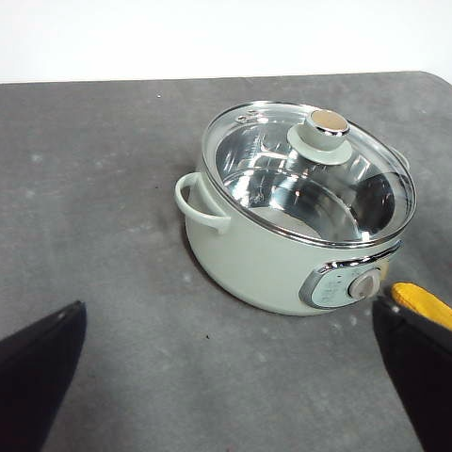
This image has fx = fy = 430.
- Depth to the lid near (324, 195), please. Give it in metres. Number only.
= 0.573
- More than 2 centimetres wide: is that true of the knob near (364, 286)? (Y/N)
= Y
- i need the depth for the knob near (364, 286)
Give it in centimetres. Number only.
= 42.4
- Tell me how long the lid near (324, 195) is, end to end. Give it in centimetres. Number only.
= 23.7
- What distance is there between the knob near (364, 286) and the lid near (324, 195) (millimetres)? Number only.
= 180
